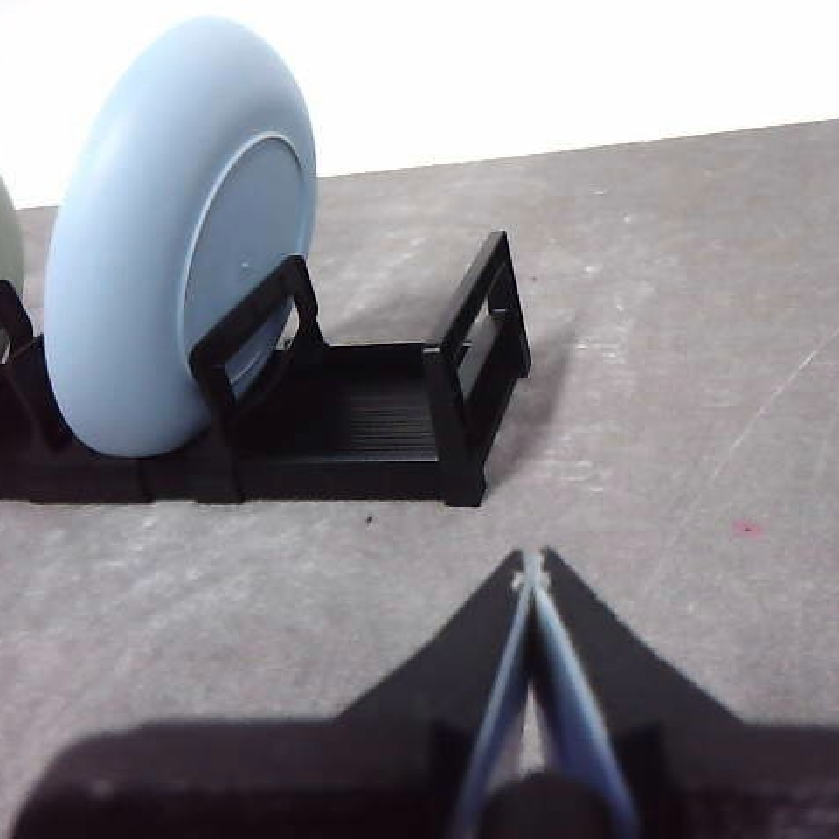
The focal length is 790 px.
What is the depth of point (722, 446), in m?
0.344
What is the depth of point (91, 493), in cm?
38.4
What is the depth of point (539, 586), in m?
0.112
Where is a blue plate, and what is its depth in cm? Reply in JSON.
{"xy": [191, 196], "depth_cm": 29.3}
